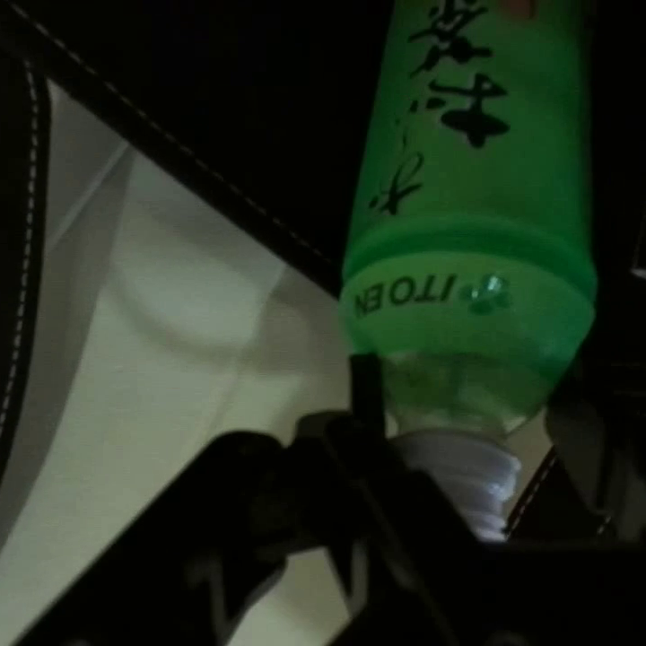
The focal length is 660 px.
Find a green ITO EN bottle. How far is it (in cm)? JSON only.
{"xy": [473, 179], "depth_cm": 15.9}
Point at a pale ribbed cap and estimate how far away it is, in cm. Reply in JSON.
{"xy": [468, 467], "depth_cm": 13.8}
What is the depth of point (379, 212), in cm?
16.5
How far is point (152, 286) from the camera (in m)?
0.240
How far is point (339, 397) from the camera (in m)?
0.248
